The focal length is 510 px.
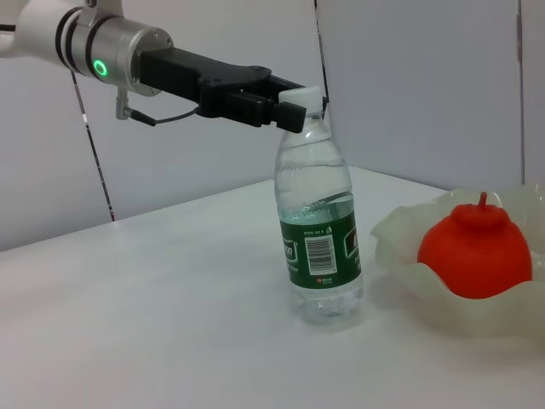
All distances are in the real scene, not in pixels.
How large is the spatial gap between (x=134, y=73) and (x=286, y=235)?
0.600 feet

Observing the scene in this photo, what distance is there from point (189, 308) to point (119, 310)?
0.078 m

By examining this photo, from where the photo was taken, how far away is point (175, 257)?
2.119ft

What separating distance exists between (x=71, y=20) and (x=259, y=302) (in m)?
0.298

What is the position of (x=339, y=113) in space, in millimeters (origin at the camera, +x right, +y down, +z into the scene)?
(109, -164, 920)

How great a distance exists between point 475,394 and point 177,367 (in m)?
0.223

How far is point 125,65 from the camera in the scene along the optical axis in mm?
423

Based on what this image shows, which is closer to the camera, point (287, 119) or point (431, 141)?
point (287, 119)

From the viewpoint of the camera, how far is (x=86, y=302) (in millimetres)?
563

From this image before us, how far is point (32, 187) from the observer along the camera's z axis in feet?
2.721

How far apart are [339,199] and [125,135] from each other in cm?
56.6

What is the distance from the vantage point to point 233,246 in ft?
2.128

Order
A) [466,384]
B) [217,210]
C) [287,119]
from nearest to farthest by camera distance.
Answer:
1. [466,384]
2. [287,119]
3. [217,210]

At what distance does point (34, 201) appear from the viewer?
0.831 meters

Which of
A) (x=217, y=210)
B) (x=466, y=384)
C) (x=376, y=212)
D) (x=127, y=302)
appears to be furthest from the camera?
(x=217, y=210)

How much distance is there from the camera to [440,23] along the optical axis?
642mm

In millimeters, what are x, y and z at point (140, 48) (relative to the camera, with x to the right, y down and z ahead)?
(-112, -129, 424)

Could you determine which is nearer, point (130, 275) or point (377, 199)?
point (130, 275)

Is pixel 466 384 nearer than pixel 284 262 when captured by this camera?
Yes

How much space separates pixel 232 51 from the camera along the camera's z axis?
0.857 meters

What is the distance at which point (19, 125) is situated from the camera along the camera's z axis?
2.644ft

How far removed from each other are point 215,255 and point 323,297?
23.8 centimetres

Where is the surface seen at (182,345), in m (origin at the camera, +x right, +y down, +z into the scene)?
(-0.082, 0.120, 0.446)
